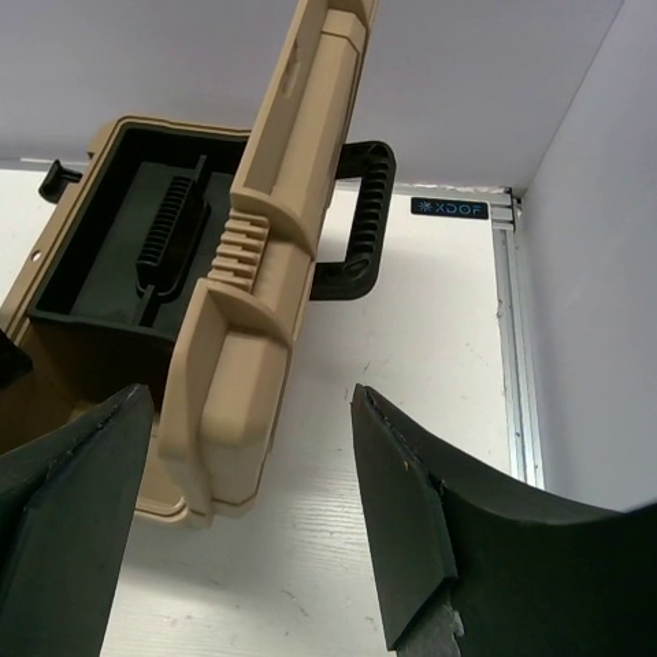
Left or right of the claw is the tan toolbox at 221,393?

Left

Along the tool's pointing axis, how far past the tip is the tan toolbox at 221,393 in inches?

Approximately 2.1 inches

